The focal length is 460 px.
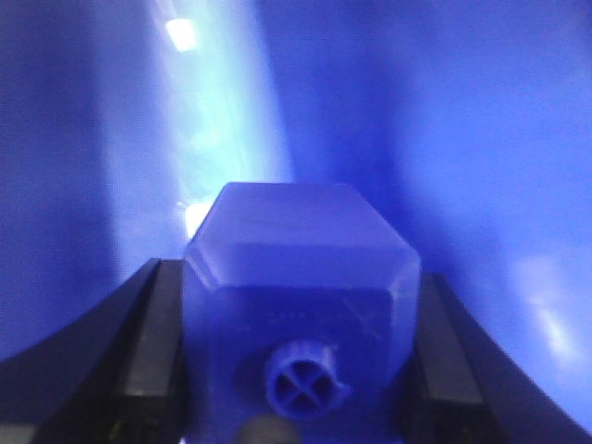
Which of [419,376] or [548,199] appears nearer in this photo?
[419,376]

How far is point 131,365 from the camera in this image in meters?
0.080

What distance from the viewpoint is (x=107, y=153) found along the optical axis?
236 mm

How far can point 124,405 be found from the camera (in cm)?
7.4

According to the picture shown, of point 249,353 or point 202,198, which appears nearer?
point 249,353

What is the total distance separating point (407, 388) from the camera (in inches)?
3.23

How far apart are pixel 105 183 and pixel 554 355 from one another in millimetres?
238

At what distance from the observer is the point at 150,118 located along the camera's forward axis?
24.0 centimetres

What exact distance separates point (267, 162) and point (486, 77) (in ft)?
0.410

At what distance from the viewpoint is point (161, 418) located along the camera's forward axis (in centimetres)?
7.5

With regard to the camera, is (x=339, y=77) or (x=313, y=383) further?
(x=339, y=77)

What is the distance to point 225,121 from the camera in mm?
239

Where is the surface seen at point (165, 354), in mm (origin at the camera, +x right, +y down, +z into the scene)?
(-22, 27, 82)

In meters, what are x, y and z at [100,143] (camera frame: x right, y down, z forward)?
(-0.096, -0.030, 0.237)

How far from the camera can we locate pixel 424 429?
2.89 inches

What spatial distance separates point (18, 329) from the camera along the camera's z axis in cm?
24.2

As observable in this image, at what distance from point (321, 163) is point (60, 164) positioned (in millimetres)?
133

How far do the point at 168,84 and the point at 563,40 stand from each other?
0.698ft

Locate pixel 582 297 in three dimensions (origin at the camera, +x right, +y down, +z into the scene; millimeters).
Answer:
(146, 47, 226)

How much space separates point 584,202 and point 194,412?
226 millimetres

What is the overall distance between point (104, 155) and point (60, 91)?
4.2cm
